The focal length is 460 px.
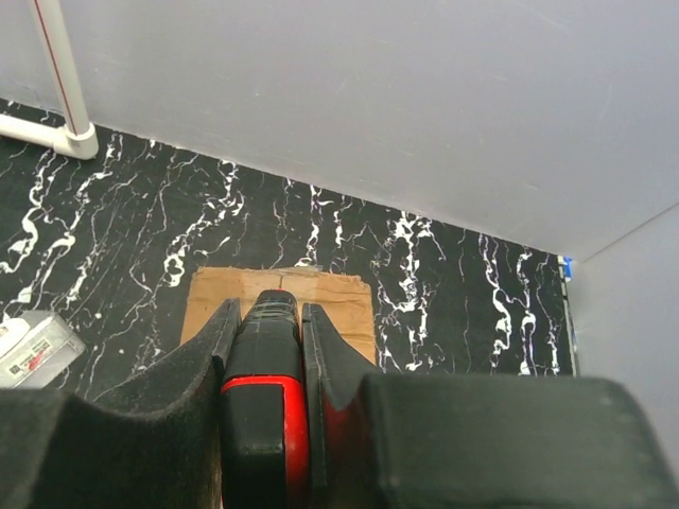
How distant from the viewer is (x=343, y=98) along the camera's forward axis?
53.3 cm

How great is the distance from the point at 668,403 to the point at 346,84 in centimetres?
50.9

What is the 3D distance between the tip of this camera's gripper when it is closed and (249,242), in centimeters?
44.3

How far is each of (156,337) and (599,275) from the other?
620mm

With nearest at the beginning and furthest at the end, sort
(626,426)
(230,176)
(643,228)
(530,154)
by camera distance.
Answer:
(626,426)
(530,154)
(230,176)
(643,228)

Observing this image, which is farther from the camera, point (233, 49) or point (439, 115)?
point (439, 115)

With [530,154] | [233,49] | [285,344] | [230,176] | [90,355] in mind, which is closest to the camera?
[285,344]

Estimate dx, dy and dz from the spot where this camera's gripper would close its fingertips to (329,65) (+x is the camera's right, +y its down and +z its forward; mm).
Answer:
(10, -224, 351)

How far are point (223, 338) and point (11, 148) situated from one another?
592mm

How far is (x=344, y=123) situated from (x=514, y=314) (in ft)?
1.140

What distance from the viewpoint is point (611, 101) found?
50.7 cm

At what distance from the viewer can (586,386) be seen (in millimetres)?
36

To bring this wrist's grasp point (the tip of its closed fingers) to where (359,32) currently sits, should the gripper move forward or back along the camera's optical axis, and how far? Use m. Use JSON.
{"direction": "forward", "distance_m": 0.317}

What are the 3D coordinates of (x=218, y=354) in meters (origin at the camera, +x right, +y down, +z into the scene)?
(-0.027, 0.022, 0.098)

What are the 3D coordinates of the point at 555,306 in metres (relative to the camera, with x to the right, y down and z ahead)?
(0.306, 0.075, 0.683)

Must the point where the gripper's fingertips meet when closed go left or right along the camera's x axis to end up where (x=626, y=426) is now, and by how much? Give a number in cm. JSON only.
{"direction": "right", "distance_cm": 4.2}

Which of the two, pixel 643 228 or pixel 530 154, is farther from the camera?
pixel 643 228

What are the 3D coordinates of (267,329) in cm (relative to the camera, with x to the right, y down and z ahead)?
(-1.9, 1.9, 11.8)

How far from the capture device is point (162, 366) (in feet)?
0.291

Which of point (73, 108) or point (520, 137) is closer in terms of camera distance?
point (73, 108)

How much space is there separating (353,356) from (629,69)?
1.678 ft

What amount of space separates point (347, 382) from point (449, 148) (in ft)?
1.771

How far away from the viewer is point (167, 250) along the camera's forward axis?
53.8 centimetres

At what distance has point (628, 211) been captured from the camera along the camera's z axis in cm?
64.4

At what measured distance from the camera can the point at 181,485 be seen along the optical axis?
6.5 cm

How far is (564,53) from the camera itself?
0.467 m

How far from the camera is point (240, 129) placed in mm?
585
